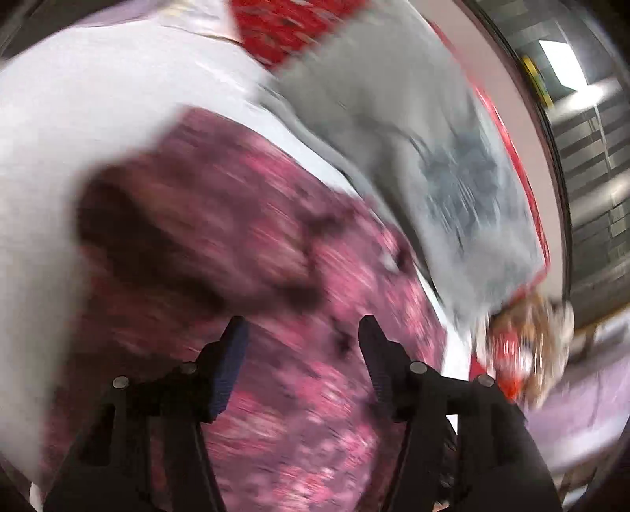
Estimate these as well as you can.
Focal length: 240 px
Depth check: which is nearer the camera, the cushion at 414,138 or the garment at 276,276?
a: the cushion b: the garment
Answer: b
Depth check: which is nearer the camera, pixel 503,259 or pixel 438,381?
a: pixel 503,259 b: pixel 438,381
Answer: b
Depth check: which is nearer the camera, pixel 100,273 or pixel 243,215?
a: pixel 243,215 b: pixel 100,273
Answer: b
Depth check: which is nearer the camera, pixel 230,362 or pixel 298,71?
a: pixel 298,71 b: pixel 230,362
Answer: b
